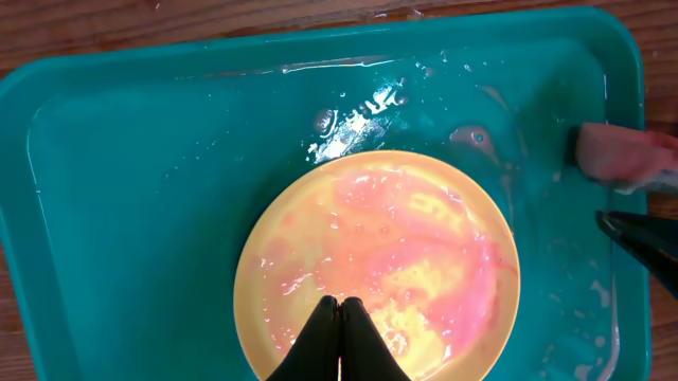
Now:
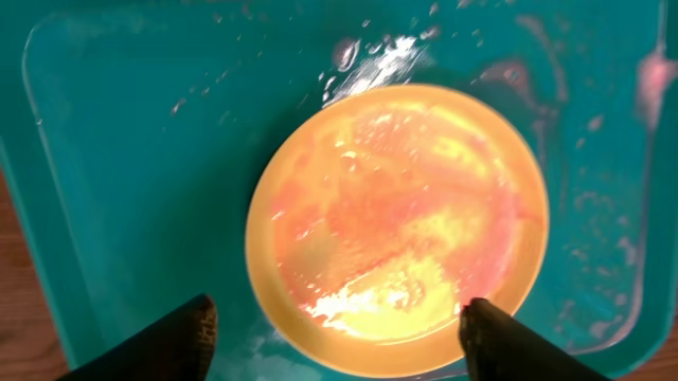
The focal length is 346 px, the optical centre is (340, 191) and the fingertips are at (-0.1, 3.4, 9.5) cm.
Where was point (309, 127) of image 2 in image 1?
[294, 188]
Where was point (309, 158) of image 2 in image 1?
[294, 216]
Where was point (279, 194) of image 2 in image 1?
[266, 251]
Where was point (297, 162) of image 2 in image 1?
[283, 220]
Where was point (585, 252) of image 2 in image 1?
[560, 296]
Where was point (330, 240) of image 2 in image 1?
[316, 294]
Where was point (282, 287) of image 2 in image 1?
[270, 343]
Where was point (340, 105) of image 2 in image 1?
[322, 168]
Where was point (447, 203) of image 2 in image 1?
[425, 255]
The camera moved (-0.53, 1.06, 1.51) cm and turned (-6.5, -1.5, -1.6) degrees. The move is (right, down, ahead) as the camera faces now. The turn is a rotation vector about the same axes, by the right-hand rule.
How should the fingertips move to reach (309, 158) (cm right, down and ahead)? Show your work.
Same point in image 1: (294, 216)
Lens distortion: small
Corrected for the turn = (294, 216) rotated by (6.5, 1.5, 1.6) degrees = (303, 176)
Disparity in y = 176 - 158 = 18 px
Pixels from centre = 176 - 191 = -15 px
Depth = (focal length * move down - pixels from centre * move ahead) / disparity = (346 * 1.06 - (-15) * 1.51) / 18 = (366.76 - (-22.65)) / 18 = 389.41 / 18 = 21.6 cm
Right of the camera = (x - centre x) * depth / focal length = (309 - 340) * 21.6 / 346 = -1.9 cm
Down from the camera = (y - centre y) * depth / focal length = (158 - 191) * 21.6 / 346 = -2.1 cm
Offset = (right, down, depth) - fingertips = (-1.9, -2.1, 21.6) - (-0.1, 3.4, 9.5) = (-1.8, -5.5, 12.1) cm
Between the fingers? no
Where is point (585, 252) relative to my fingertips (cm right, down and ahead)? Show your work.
Same point in image 1: (560, 296)
Lens distortion: small
Corrected for the turn = (560, 296) rotated by (6.5, 1.5, 1.6) degrees = (564, 262)
Disparity in x = 564 - 585 = -21 px
Pixels from centre = 564 - 340 = 224 px
Depth = (focal length * move right - pixels from centre * move ahead) / disparity = (346 * (-0.53) - 224 * 1.51) / (-21) = (-183.38 - 338.24) / (-21) = -521.62 / (-21) = 24.8 cm
Right of the camera ~ 17.8 cm
Down from the camera ~ 4.4 cm
Offset = (right, down, depth) - fingertips = (17.8, 4.4, 24.8) - (-0.1, 3.4, 9.5) = (17.9, 1.0, 15.3) cm
Between the fingers? no
